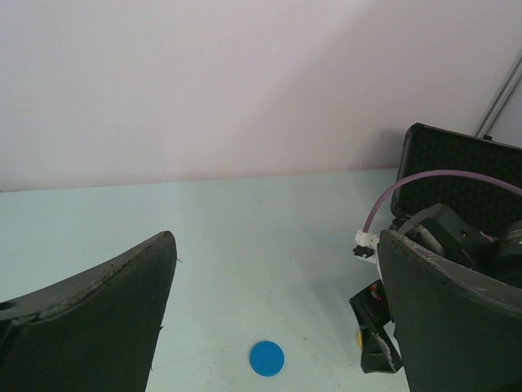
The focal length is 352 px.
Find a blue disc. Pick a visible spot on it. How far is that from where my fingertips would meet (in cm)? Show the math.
Where the fingertips would meet: at (275, 239), depth ~ 14.9 cm
Blue disc: at (267, 359), depth ~ 50.7 cm
Ahead = object depth - fingertip depth = 50.7 - 14.9 = 35.8 cm
Right of the fingertips ~ -1.7 cm
Down from the fingertips ~ 21.7 cm
Total distance = sqrt(ahead**2 + right**2 + down**2) = sqrt(35.8**2 + (-1.7)**2 + 21.7**2) = 41.9 cm
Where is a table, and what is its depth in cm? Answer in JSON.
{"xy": [276, 240], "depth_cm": 68.5}
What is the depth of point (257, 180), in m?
0.81
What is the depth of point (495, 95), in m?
0.88
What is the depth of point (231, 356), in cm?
50.5
